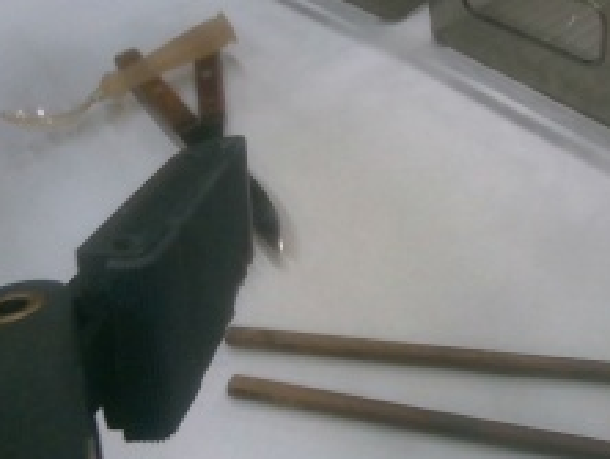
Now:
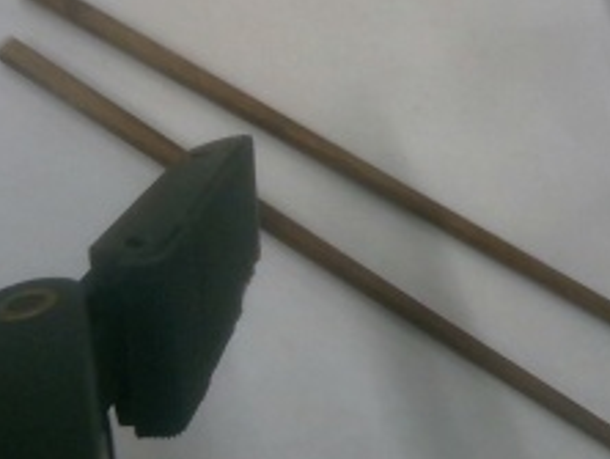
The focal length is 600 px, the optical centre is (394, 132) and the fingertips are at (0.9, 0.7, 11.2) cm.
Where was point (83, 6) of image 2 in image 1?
[275, 332]
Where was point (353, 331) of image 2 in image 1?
out of view
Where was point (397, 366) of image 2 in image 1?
out of view
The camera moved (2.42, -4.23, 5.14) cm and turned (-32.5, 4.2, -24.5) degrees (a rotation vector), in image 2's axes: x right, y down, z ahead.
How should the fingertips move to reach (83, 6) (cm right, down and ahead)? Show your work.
In image 1: (275, 332)
Lens distortion: small
Without the rotation = (275, 332) rotated by (32.5, -4.2, 24.5) degrees = (229, -87)
Shift in x = 229 - 83 = 146 px
Pixels from centre = 229 - 394 = -165 px
Depth = (focal length * move right - pixels from centre * move ahead) / shift = (600 * 2.42 - (-165) * 5.14) / 146 = (1452 - (-848.1)) / 146 = 2300.1 / 146 = 15.8 cm
Right of the camera = (x - centre x) * depth / focal length = (83 - 394) * 15.8 / 600 = -8.2 cm
Down from the camera = (y - centre y) * depth / focal length = (6 - 132) * 15.8 / 600 = -3.3 cm
Offset = (right, down, depth) - fingertips = (-8.2, -3.3, 15.8) - (0.9, 0.7, 11.2) = (-9.1, -4.0, 4.6) cm
Between the fingers? no
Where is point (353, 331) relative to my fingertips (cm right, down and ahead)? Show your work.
In image 1: out of view, so can't triangulate
Depth by eye ≈ 15.1 cm
Right of the camera = (x - centre x) * depth / focal length = (353 - 394) * 15.1 / 600 = -1.0 cm
Down from the camera = (y - centre y) * depth / focal length = (331 - 132) * 15.1 / 600 = 5.0 cm
Offset = (right, down, depth) - fingertips = (-1.0, 5.0, 15.1) - (0.9, 0.7, 11.2) = (-1.9, 4.3, 3.9) cm
Between the fingers? no
